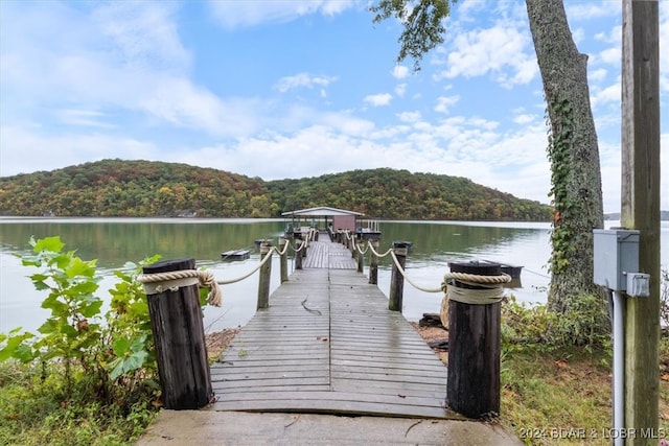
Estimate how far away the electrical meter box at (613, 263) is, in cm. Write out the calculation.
Endpoints: (615, 228), (616, 290)
Actual size ≈ 25.5 cm
Size in pixels = √((616 − 615)² + (290 − 228)²) = 62 px
Focal length ≈ 340 px
Distance from the camera = focal length × actual size / size in pixels = 340 × 25.5 / 62 = 139.8 cm
